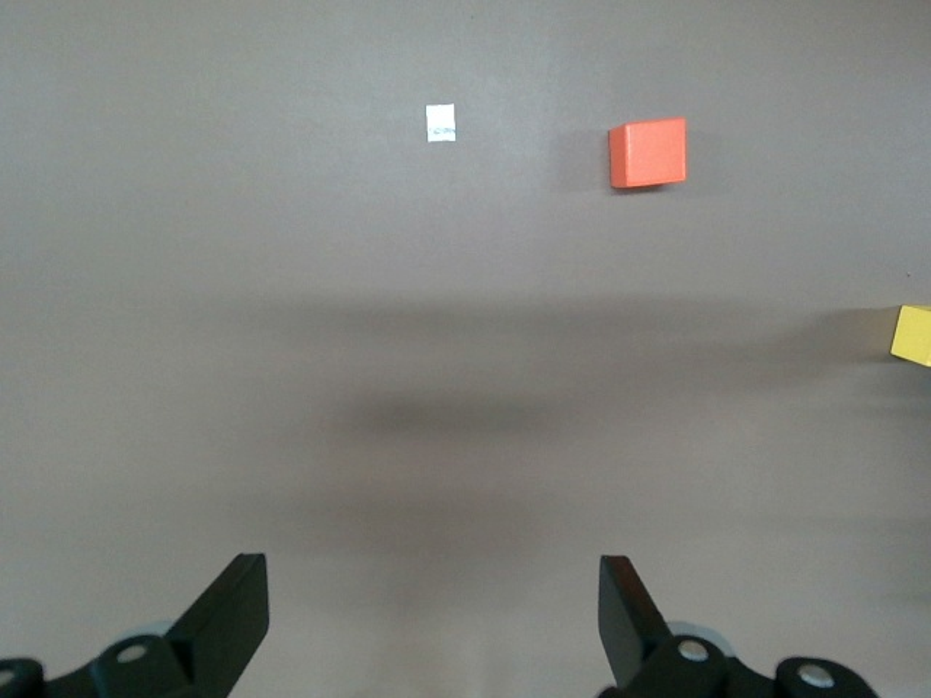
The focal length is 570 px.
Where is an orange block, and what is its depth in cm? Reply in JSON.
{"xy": [648, 149], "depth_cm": 45.0}
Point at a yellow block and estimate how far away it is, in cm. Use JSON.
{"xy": [906, 327], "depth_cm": 53.2}
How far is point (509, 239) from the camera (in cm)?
51.2
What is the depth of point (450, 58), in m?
0.470
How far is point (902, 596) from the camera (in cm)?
63.6
